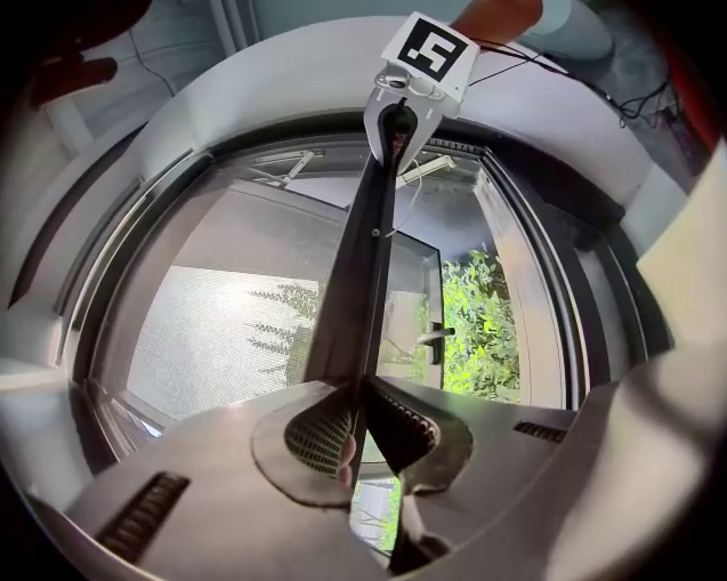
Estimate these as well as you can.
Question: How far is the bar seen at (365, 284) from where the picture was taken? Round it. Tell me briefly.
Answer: Seen from the camera, the bar seen at (365, 284) lies at a depth of 0.12 m.

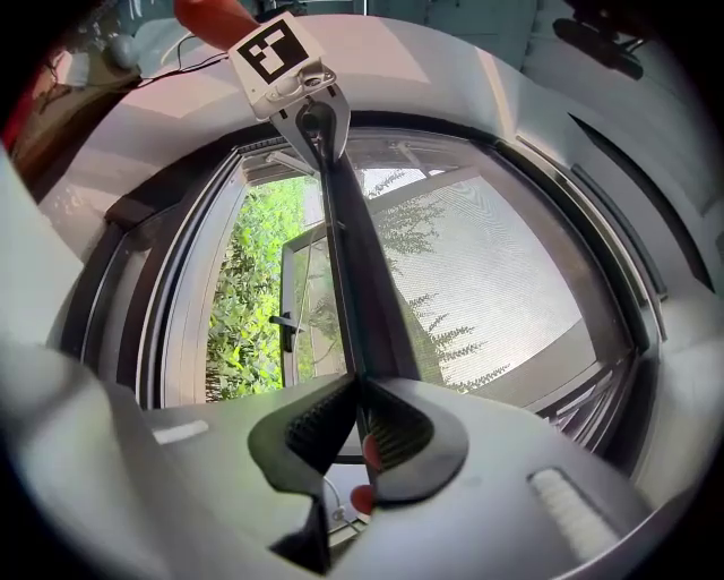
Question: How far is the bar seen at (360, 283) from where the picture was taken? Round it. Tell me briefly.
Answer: Seen from the camera, the bar seen at (360, 283) lies at a depth of 0.13 m.

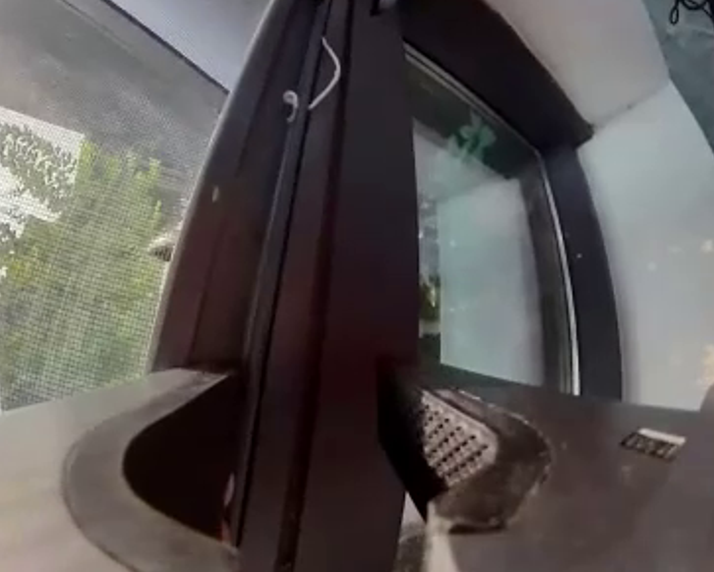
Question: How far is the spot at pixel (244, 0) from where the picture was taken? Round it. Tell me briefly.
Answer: Seen from the camera, the spot at pixel (244, 0) lies at a depth of 0.30 m.

